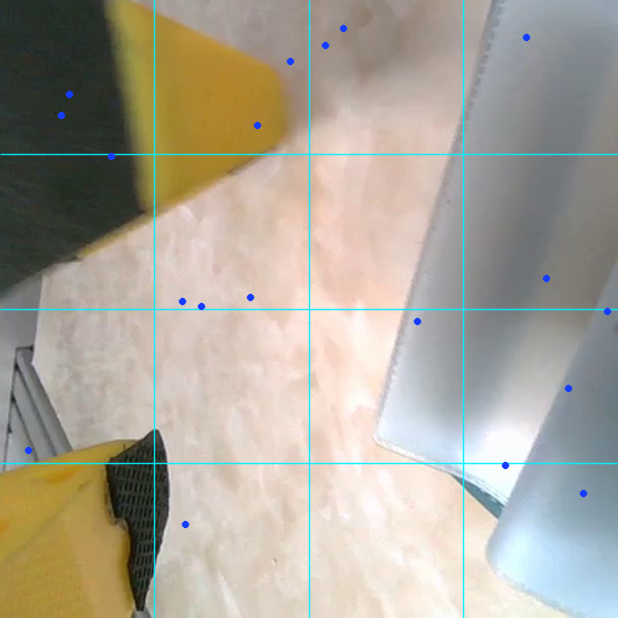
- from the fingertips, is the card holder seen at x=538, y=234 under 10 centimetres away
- Yes.
